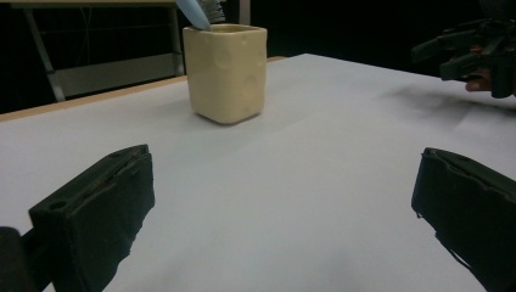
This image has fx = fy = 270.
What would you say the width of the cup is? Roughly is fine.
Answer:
10 cm
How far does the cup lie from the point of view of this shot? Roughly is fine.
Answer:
30 cm
